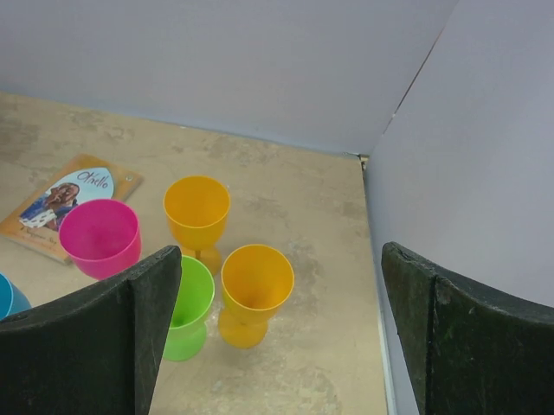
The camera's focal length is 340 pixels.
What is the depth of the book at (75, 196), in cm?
57.9
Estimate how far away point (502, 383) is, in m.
0.069
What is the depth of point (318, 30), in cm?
59.6
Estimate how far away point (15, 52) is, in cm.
63.3
